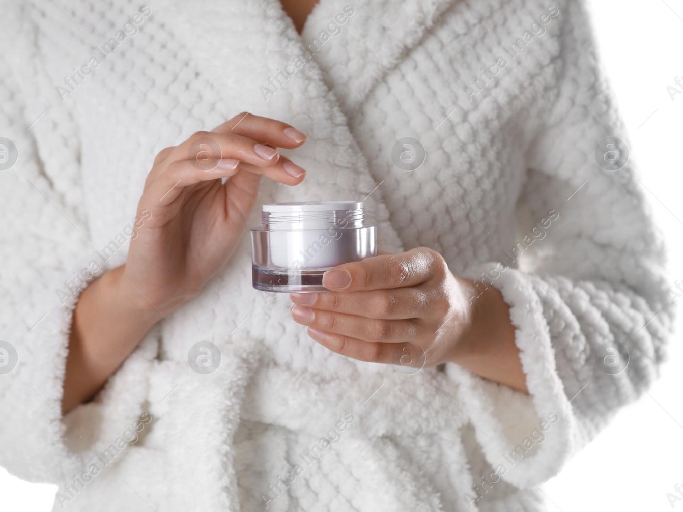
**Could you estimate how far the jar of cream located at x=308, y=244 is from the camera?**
0.44 metres

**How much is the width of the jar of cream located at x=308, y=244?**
0.07 metres

